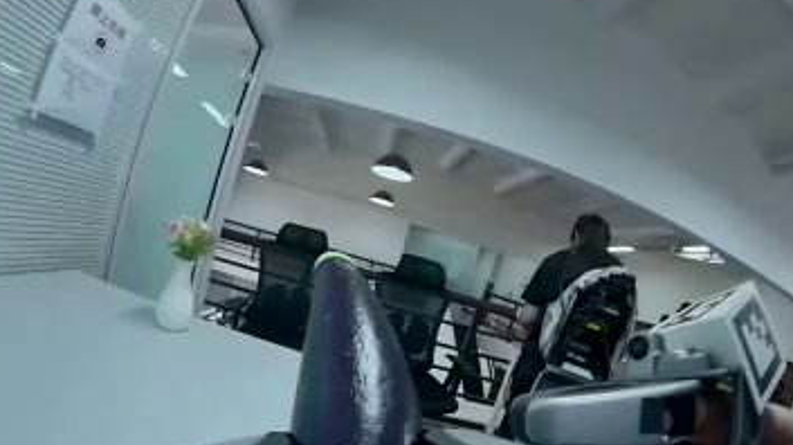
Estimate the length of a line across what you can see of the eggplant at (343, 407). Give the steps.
True span ≈ 4.0 cm
Opposite edges: (293, 407), (418, 407)
Span in pixels = 418 − 293 = 125 px
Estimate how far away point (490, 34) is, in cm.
251.4
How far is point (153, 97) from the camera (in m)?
1.297
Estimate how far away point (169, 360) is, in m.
0.701
